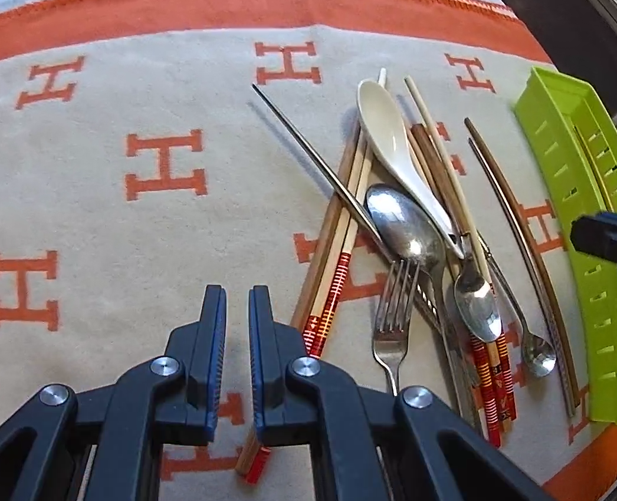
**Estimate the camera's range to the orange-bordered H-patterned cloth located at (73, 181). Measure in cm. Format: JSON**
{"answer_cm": 17.5}

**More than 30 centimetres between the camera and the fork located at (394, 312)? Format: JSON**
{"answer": false}

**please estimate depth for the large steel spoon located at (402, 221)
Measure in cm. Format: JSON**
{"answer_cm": 20.2}

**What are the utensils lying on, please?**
A patterned cloth

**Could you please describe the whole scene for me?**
A loose pile of chopsticks, spoons and a fork lies on a pale cloth with an orange border and orange H shapes. A bright green plastic basket stands at the right edge. The dark jaws of a gripper reach in from the bottom.

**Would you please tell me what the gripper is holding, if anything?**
The gripper isn't holding anything between its jaws.

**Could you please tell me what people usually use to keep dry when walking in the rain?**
An umbrella or raincoat

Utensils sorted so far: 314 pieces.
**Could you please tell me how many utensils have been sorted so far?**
314 pieces

